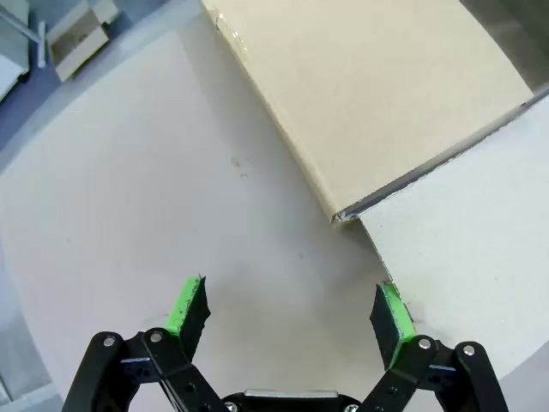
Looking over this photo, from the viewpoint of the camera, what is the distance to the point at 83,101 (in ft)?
0.943

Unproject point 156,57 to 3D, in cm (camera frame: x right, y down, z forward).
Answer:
(-12.2, -15.7, 27.9)

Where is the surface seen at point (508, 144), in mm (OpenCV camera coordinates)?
(119, -34, 125)

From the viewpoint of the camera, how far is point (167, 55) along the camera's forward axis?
0.278 metres

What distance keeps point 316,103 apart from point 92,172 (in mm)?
245

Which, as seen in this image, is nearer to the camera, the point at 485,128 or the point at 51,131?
the point at 485,128

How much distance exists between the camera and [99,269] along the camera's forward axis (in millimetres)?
264

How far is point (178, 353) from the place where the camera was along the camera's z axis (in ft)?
0.289

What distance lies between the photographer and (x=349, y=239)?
23.7cm

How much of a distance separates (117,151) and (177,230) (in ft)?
0.337

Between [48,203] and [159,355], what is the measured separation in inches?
11.54

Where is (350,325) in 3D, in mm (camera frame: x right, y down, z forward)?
(60, 91, 230)

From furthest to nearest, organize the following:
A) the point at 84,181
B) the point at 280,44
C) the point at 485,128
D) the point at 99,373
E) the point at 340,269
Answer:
1. the point at 84,181
2. the point at 340,269
3. the point at 280,44
4. the point at 485,128
5. the point at 99,373

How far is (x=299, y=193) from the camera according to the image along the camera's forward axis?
0.246m

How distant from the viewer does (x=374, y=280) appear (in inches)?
9.09

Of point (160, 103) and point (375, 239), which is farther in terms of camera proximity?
point (160, 103)

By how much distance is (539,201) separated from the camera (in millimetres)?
121

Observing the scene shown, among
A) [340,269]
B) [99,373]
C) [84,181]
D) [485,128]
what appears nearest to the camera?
[99,373]

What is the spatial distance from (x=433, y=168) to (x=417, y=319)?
0.229ft

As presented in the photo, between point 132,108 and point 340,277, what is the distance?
24.9 centimetres

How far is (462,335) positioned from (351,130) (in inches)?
4.39

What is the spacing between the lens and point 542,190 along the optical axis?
12.1cm

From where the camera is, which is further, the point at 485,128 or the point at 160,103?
the point at 160,103
